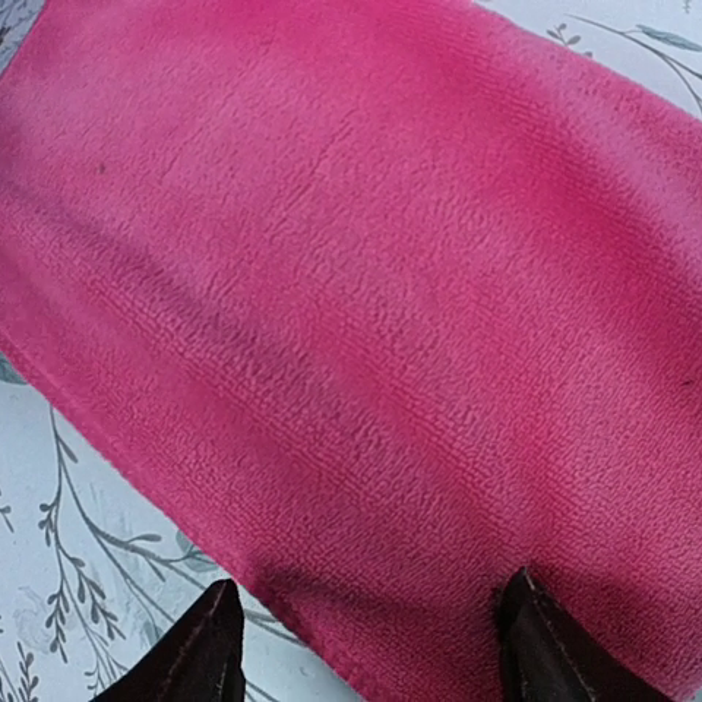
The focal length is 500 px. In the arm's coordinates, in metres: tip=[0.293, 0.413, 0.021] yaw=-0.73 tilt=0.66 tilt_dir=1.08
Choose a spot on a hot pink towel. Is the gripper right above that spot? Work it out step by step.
Hot pink towel: at (416, 306)
Going straight down, the gripper lands at: (372, 602)
Gap right in the picture ≈ 0.011 m
Gap up in the picture ≈ 0.061 m
Picture right, in the arm's axes = (cos(yaw), sin(yaw)) = (cos(-0.73), sin(-0.73)) = (0.745, -0.667)
Picture up, in the arm's axes = (-sin(yaw), cos(yaw)) = (0.667, 0.745)
Move = gap right × picture right + gap up × picture up = 0.011 × (0.745, -0.667) + 0.061 × (0.667, 0.745) = (0.049, 0.038) m
New position = tip + move = (0.293, 0.413) + (0.049, 0.038) = (0.342, 0.451) m
Distance to move = √(0.049² + 0.038²) = 0.062 m
Lined up (within 0.02 m)? 0.062 ≥ 0.02, so no
